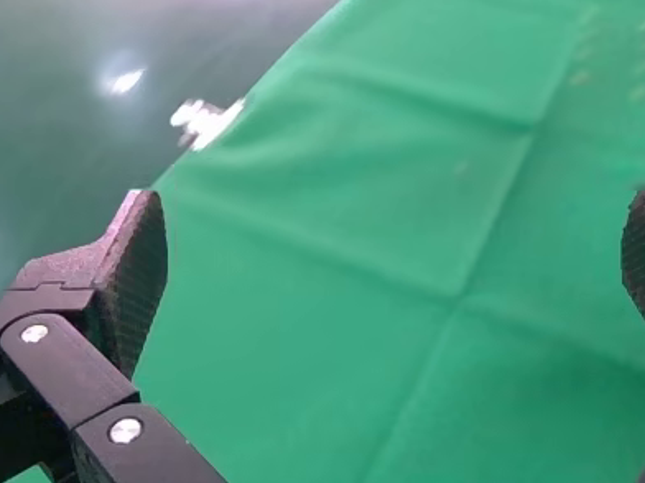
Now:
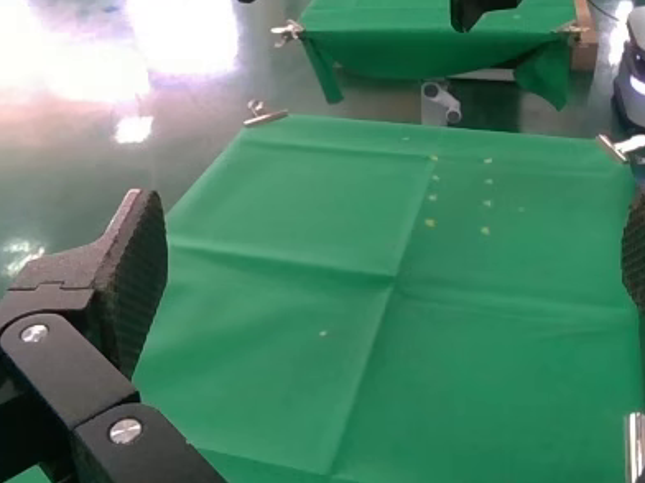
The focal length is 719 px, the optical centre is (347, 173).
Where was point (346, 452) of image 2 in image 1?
[475, 284]
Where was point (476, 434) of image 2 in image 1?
[609, 289]
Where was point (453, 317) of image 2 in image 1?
[595, 175]
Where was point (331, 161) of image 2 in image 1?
[477, 2]
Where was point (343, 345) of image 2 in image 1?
[478, 184]
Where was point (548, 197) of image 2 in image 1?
out of view
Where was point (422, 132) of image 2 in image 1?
out of view
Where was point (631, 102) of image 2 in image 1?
out of view
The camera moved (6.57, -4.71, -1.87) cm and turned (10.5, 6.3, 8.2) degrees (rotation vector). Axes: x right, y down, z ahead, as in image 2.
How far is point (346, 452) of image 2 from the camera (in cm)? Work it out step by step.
In image 1: (475, 284)
Lens distortion: small
Corrected for the turn = (475, 284) rotated by (-10.5, -6.3, -8.2) degrees = (423, 407)
Disparity in x = 423 − 346 = 77 px
Pixels from centre = 423 − 347 = 76 px
Depth = (focal length × move right − pixels from centre × move ahead) / disparity = (719 × 6.57 − 76 × (-1.87)) / 77 = (4723.83 − (-142.12)) / 77 = 4865.95 / 77 = 63.2 cm
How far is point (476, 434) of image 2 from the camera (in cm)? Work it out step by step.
In image 1: (609, 289)
Lens distortion: small
Corrected for the turn = (609, 289) rotated by (-10.5, -6.3, -8.2) degrees = (555, 389)
Disparity in x = 555 − 476 = 79 px
Pixels from centre = 555 − 347 = 208 px
Depth = (focal length × move right − pixels from centre × move ahead) / disparity = (719 × 6.57 − 208 × (-1.87)) / 79 = (4723.83 − (-388.96)) / 79 = 5112.79 / 79 = 64.7 cm
